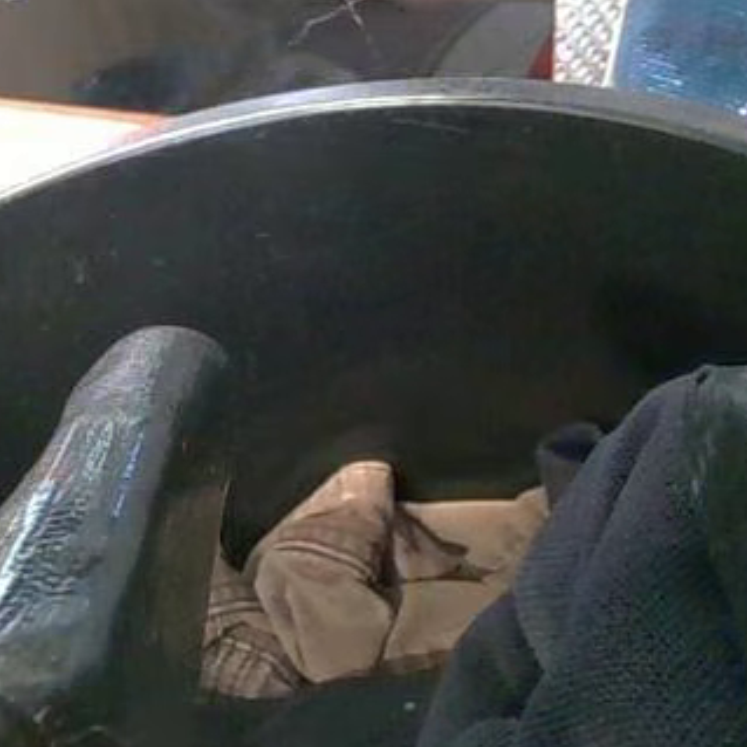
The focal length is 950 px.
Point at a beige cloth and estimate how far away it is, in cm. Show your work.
Location: (366, 584)
Endpoints: (348, 464), (389, 668)
Size in pixels = sqrt((389 - 348)^2 + (668 - 464)^2) = 208 px
True size ≈ 6.3 cm
Depth = focal length * true size / size in pixels = 950 * 6.3 / 208 = 28.8 cm
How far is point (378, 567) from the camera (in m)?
0.280
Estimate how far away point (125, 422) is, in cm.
7.6
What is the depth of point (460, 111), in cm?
22.1
